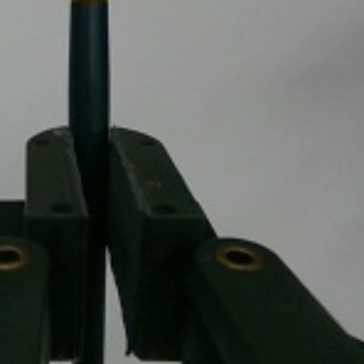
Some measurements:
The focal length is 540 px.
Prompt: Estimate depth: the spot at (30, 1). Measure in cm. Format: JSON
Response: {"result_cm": 33.2}

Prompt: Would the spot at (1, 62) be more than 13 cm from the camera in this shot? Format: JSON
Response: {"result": true}

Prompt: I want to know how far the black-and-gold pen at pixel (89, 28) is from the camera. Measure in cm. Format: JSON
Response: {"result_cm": 8.9}

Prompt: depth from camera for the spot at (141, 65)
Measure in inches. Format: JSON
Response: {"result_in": 12.2}

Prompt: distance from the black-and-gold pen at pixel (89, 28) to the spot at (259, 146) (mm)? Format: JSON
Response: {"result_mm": 205}

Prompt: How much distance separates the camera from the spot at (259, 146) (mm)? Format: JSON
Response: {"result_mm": 288}

